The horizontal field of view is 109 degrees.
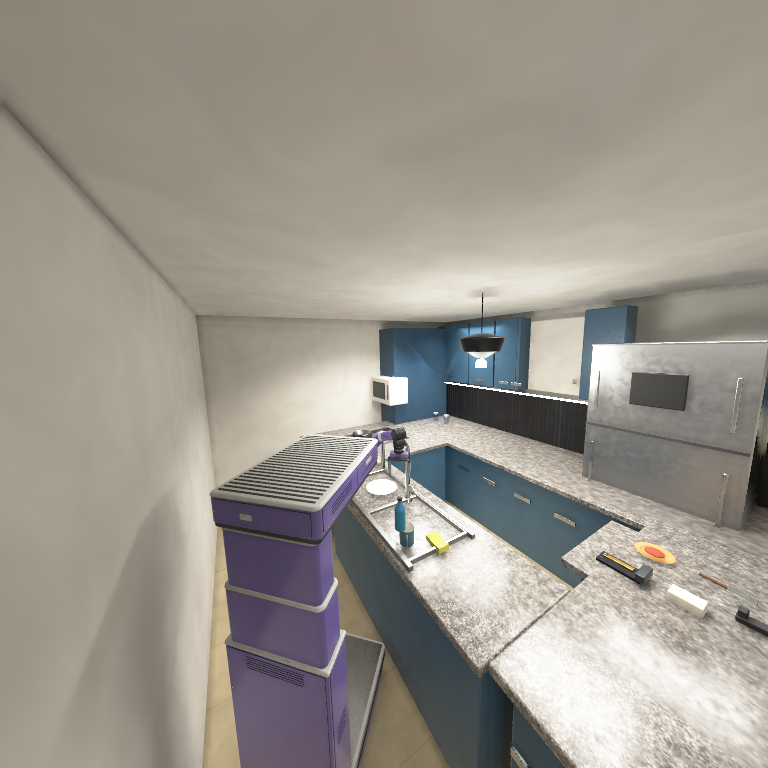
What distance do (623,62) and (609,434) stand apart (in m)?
2.722

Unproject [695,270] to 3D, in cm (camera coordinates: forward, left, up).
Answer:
(182.2, -209.8, 76.4)

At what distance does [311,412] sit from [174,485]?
2.804m

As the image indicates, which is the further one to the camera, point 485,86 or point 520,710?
point 520,710

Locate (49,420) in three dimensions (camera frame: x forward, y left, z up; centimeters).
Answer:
(53.6, 66.3, -7.2)

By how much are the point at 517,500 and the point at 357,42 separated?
3.339m

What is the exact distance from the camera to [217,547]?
3.061 meters

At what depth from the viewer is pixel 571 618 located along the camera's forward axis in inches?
50.31

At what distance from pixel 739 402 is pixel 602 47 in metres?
2.435

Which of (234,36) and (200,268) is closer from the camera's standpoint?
(234,36)

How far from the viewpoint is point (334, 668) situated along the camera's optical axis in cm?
109.3

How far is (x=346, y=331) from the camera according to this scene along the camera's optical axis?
4419 mm

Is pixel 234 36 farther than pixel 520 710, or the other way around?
pixel 520 710

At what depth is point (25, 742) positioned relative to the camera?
0.410 metres

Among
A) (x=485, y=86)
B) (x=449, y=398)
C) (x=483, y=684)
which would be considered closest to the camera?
(x=485, y=86)

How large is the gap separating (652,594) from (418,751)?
1.516m

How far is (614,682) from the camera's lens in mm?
1034

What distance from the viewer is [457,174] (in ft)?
2.399

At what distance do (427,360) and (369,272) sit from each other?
3.164 m

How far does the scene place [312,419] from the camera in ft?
14.087

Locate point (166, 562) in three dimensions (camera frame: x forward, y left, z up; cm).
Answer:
(119.2, 95.8, -78.7)

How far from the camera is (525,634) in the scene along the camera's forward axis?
1.213 m

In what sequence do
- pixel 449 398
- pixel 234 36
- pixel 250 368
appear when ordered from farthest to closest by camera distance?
pixel 449 398, pixel 250 368, pixel 234 36
